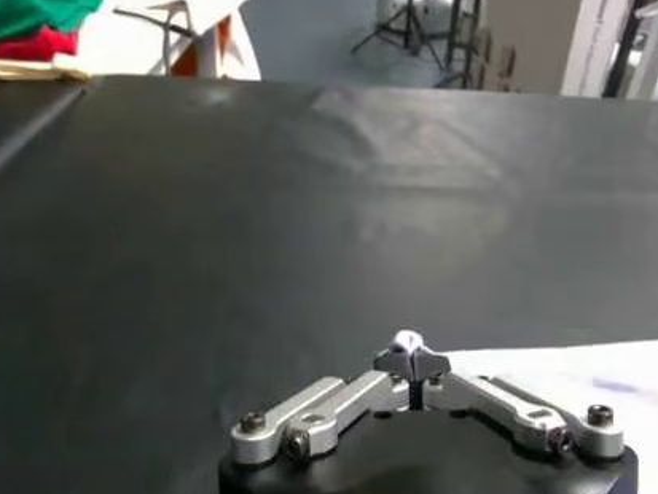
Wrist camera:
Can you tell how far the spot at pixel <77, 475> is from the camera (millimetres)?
Roughly 204 mm
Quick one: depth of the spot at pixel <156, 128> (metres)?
Roughly 0.439 m
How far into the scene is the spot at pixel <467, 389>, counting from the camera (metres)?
Roughly 0.192 m
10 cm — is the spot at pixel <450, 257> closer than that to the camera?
Nope
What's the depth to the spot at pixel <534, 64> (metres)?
Roughly 1.358 m
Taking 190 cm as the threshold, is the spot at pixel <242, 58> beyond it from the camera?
Nope
